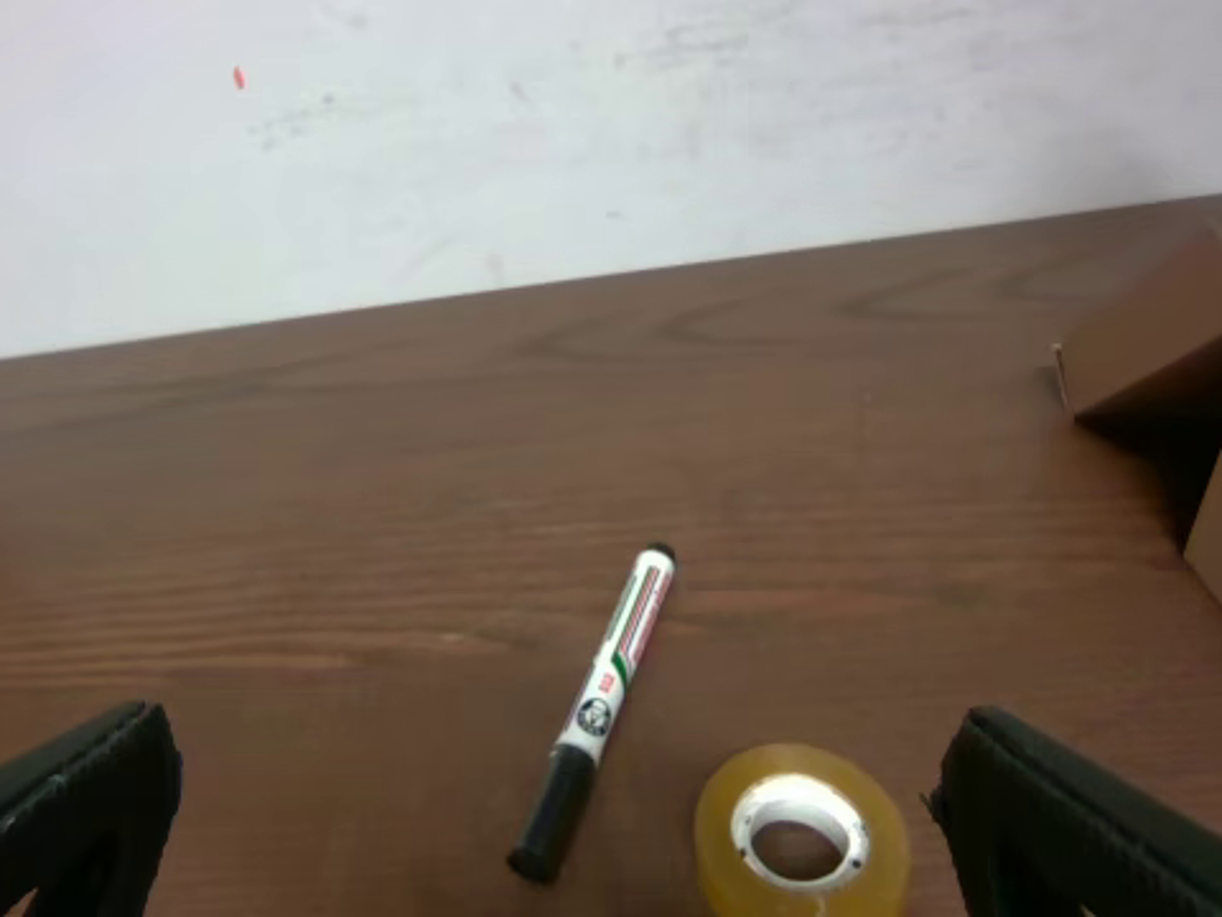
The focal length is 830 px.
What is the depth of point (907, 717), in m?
0.267
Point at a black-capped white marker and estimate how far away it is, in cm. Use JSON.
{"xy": [576, 755], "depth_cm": 25.8}
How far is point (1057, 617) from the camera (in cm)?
29.1
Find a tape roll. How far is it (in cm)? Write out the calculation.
Position in the image: (785, 785)
Endpoints: (696, 830), (905, 830)
Span in the image = 905 - 696 = 209 px
Physical span ~ 5.4 cm
Distance from the camera = focal length * physical span / span in the image = 830 * 5.4 / 209 = 21.4 cm
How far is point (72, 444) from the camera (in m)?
0.512
